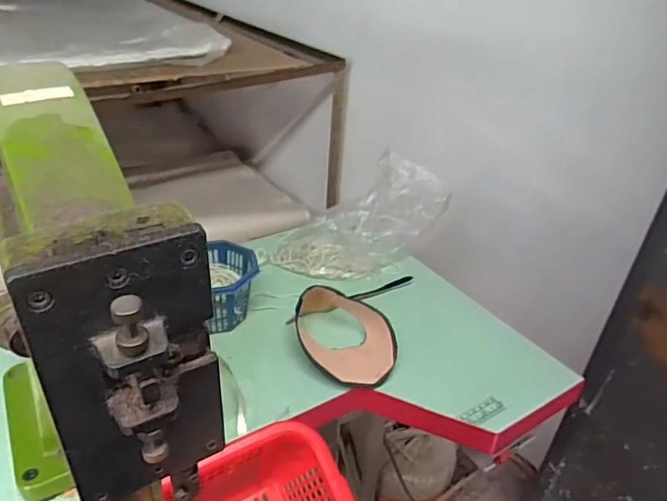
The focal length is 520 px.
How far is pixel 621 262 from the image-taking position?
29.22 inches

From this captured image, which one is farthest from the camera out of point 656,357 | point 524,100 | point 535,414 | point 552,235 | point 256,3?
point 256,3

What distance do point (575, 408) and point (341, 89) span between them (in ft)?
3.410

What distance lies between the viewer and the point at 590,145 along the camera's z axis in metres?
0.854

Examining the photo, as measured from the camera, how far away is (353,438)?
3.690ft

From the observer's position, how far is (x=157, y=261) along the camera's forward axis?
0.698 feet

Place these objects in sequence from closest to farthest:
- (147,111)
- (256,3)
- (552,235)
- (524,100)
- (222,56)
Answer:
(552,235) → (524,100) → (222,56) → (256,3) → (147,111)

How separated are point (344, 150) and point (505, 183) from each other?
2.081 ft

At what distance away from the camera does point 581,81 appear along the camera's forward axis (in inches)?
35.09

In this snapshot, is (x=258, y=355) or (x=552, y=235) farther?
(x=552, y=235)

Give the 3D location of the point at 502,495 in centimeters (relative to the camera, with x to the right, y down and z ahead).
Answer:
(38.0, 55.4, 117.9)

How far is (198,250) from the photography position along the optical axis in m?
0.222

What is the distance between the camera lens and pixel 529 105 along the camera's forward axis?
40.72 inches

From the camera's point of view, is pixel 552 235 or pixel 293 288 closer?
pixel 293 288

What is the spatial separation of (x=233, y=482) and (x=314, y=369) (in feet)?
0.546

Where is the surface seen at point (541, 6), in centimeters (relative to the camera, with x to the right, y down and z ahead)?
(38.9, -45.7, 98.1)

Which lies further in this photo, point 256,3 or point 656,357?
point 256,3

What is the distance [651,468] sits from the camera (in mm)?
760

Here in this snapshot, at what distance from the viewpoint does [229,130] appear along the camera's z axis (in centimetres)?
221.9

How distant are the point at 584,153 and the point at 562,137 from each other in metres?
0.080

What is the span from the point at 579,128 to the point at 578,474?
22.64 inches

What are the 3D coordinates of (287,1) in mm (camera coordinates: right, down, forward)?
(-151, -810, 1679)

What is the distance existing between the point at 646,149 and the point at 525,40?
0.427m
